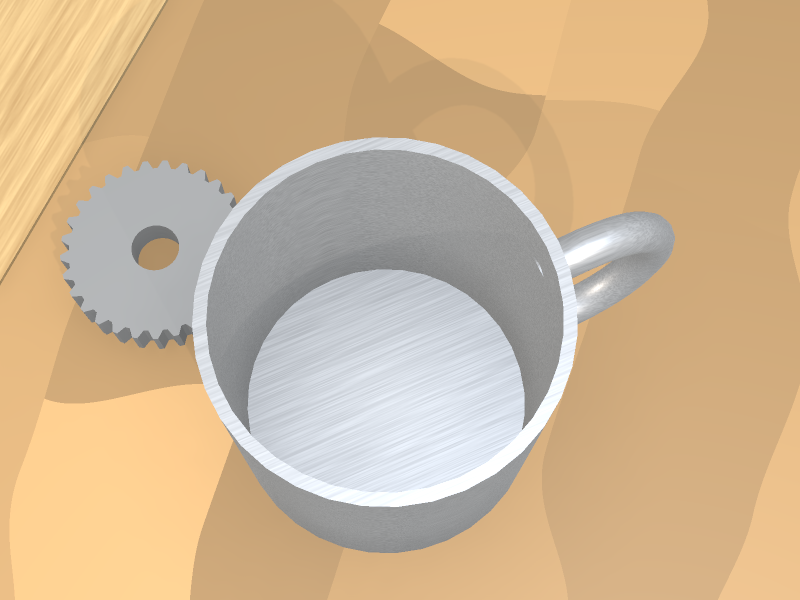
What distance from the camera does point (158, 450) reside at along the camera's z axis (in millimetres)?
357

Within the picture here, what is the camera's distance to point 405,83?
391 millimetres

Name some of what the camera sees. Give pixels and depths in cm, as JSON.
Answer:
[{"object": "mug", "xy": [399, 334], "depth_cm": 36.3}]

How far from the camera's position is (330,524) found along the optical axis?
0.31 meters

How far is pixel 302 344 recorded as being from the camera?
0.36 m

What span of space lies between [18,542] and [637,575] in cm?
16.9

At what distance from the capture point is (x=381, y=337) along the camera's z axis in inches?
14.29

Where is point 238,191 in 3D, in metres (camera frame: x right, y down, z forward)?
(-0.048, -0.032, 0.380)

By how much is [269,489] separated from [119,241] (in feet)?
0.30

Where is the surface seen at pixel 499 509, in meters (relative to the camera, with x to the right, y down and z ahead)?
(0.027, 0.058, 0.353)

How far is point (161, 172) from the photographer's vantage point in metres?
0.37

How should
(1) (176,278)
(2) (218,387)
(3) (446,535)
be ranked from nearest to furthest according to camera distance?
(2) (218,387)
(3) (446,535)
(1) (176,278)

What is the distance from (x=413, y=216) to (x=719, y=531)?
0.12 m

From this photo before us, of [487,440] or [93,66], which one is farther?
[93,66]

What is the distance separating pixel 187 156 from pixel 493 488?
5.91 inches

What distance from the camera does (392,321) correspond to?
0.36 meters

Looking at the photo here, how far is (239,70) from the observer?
39.2cm

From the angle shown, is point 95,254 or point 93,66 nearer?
point 95,254
